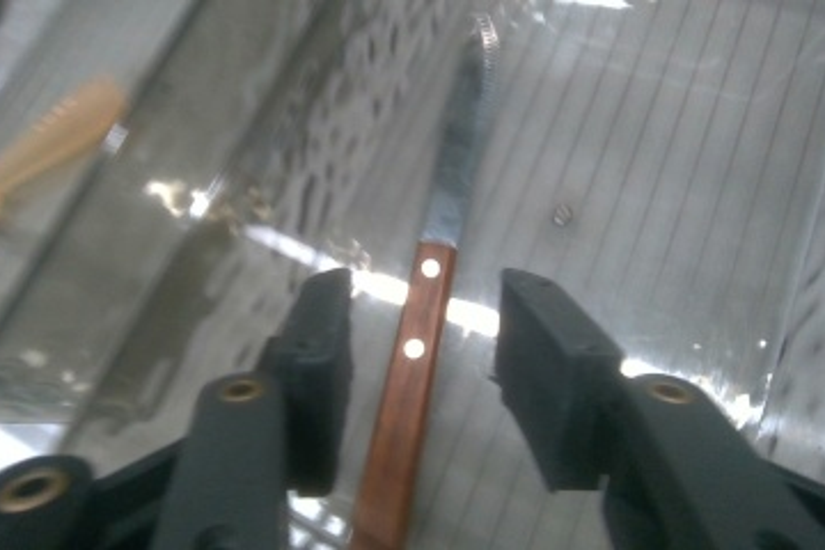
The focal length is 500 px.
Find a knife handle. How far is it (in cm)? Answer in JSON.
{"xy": [381, 514], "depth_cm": 15.1}
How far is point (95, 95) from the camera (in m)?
0.20
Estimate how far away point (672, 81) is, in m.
0.19
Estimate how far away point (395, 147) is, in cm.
19.5
